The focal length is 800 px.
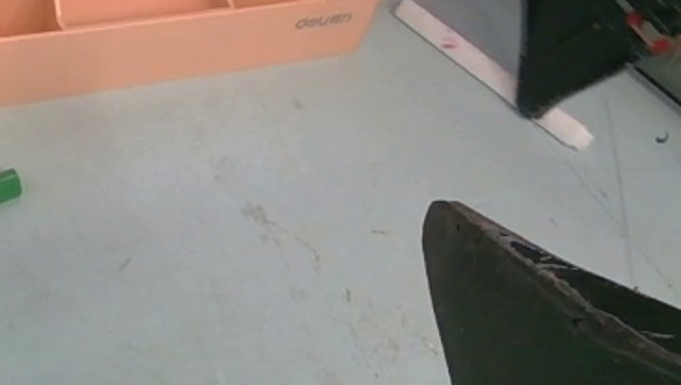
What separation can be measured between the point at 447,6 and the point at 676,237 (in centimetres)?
17.1

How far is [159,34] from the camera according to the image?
1.140 feet

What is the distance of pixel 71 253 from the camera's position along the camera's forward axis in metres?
0.310

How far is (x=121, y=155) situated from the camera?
1.131ft

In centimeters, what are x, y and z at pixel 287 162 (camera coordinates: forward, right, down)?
(37.2, -2.6, -1.4)

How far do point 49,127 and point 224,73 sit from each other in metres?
0.093

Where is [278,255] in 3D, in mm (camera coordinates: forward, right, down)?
(342, -28, 26)

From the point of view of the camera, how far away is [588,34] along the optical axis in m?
0.388

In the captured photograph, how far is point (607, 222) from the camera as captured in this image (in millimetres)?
413

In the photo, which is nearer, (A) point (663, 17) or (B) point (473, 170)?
(A) point (663, 17)

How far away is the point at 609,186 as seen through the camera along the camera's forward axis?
429 millimetres

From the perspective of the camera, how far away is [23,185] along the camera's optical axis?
32.0 centimetres

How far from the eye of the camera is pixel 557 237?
398 mm

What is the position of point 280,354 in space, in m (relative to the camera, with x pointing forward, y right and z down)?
(0.316, -0.025, 0.062)

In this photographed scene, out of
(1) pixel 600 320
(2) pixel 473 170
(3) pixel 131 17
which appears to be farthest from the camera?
(2) pixel 473 170

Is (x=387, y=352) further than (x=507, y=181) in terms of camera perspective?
No

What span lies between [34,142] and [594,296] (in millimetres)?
283

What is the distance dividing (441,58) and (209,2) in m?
0.138

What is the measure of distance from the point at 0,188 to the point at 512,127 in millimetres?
259

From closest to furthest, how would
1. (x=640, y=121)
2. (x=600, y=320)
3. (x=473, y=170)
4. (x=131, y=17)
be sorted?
(x=600, y=320), (x=131, y=17), (x=473, y=170), (x=640, y=121)

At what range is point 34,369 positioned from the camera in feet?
0.919

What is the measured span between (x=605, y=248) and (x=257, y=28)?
19.3cm

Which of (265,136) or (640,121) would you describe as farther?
(640,121)
